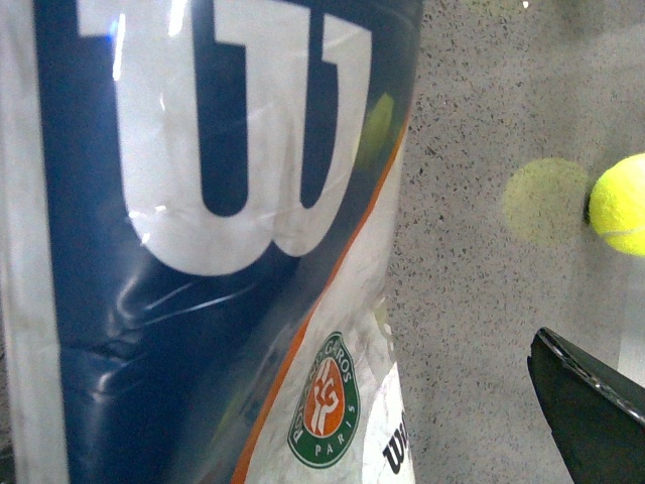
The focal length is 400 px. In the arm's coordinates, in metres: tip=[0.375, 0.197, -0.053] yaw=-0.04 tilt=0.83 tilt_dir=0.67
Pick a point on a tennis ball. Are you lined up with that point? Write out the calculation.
Tennis ball: at (617, 199)
Where the gripper would land if lowered straight down: (259, 310)
Error right in the picture ≈ 0.250 m
Error up in the picture ≈ 0.054 m
Picture right, in the arm's axes = (cos(yaw), sin(yaw)) = (cos(-0.04), sin(-0.04)) = (0.999, -0.040)
Picture up, in the arm's axes = (-sin(yaw), cos(yaw)) = (0.040, 0.999)
Move = error right × picture right + error up × picture up = 0.250 × (0.999, -0.040) + 0.054 × (0.040, 0.999) = (0.252, 0.044) m
New position = tip + move = (0.375, 0.197) + (0.252, 0.044) = (0.627, 0.241) m
Distance to move = √(0.252² + 0.044²) = 0.256 m
Lined up (within 0.02 m)? 0.256 ≥ 0.02, so no
